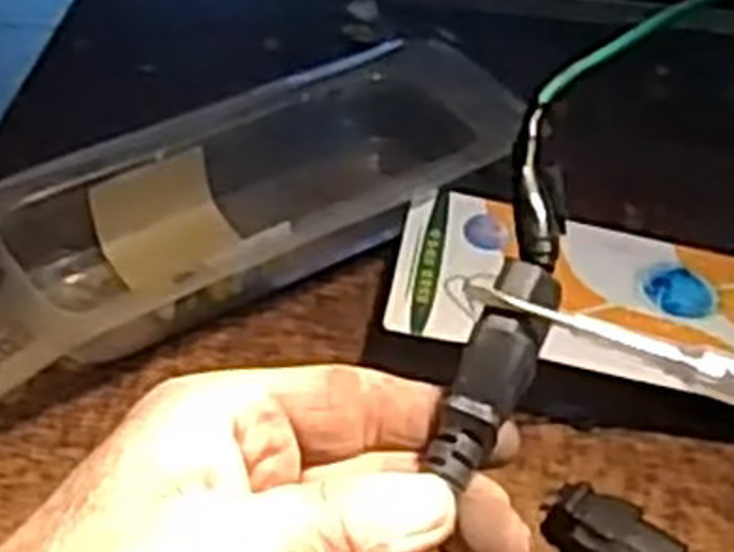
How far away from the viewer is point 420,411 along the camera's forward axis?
32.5cm

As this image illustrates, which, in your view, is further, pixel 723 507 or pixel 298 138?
pixel 298 138

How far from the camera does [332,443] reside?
317 millimetres

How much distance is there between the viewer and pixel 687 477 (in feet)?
1.436

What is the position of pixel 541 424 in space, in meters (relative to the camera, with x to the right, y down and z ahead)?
(0.061, 0.052, 0.453)

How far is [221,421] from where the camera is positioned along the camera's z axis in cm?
29.9

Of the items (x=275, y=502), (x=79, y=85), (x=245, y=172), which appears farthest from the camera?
(x=79, y=85)

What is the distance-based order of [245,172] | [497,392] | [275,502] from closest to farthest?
[275,502] → [497,392] → [245,172]

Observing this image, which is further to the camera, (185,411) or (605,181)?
(605,181)

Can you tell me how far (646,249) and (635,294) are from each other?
26mm

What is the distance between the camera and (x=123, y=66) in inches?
24.59

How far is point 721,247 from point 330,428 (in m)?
0.271

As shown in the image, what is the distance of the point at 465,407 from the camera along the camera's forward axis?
0.311 m

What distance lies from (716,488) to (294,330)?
0.535ft

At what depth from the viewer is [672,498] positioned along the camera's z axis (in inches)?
16.93

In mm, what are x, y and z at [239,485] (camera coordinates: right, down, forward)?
(-29, 48, 297)

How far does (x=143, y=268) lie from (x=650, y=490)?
214 millimetres

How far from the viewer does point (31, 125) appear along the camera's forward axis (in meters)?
0.574

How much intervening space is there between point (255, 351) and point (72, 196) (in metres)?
0.094

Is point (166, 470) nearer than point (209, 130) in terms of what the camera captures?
Yes

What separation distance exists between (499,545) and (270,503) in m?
0.057

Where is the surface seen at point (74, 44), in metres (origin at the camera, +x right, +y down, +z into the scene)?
(-0.139, -0.110, 0.633)

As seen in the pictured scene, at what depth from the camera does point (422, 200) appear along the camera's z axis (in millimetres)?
503
